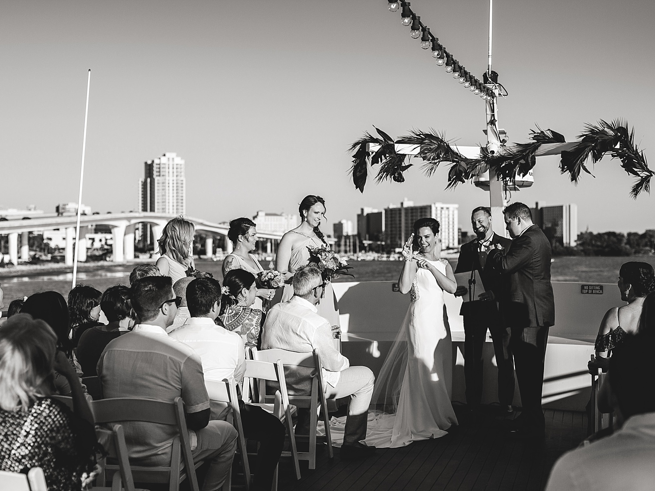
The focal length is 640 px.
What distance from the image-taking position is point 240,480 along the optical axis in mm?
3876

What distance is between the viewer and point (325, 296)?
17.5 feet

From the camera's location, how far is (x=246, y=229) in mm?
5410

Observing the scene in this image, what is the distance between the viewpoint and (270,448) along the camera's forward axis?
352 cm

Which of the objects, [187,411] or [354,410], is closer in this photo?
[187,411]

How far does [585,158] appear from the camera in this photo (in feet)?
17.3

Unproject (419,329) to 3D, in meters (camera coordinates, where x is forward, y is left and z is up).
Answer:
(4.78, -0.69, -0.63)

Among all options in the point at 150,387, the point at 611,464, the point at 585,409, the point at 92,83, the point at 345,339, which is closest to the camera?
the point at 611,464

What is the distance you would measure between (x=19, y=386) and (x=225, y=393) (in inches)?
59.3

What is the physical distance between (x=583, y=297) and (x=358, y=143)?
3158mm

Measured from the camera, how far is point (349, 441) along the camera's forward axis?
427 centimetres

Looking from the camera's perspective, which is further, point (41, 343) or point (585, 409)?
point (585, 409)

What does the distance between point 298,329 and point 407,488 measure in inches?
44.6

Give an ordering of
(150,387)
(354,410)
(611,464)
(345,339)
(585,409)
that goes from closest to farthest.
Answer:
(611,464), (150,387), (354,410), (585,409), (345,339)

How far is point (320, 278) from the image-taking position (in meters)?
4.18

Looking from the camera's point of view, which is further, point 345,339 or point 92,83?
point 92,83

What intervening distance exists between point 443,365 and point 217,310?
210cm

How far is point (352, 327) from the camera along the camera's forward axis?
7.68m

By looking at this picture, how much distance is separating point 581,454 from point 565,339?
5491mm

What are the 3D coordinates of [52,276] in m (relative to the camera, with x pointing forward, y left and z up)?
(42.52, 18.34, -2.08)

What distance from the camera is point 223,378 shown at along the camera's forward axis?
11.2ft

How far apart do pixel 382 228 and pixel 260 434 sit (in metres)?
57.4

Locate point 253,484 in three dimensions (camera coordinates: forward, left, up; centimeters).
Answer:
(372, 43, -139)
